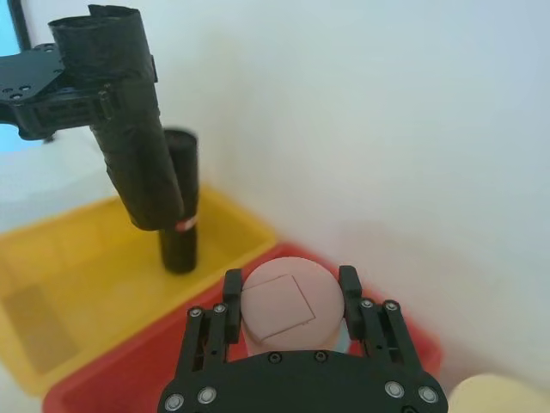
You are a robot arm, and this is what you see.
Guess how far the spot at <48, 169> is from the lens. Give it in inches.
21.1 inches
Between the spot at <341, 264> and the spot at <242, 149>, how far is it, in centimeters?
15.9 centimeters
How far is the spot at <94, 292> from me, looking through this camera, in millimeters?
355 millimeters
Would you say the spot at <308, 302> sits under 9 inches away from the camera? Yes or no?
yes
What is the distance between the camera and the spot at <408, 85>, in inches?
8.9 inches
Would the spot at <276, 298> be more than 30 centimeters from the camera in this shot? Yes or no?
no
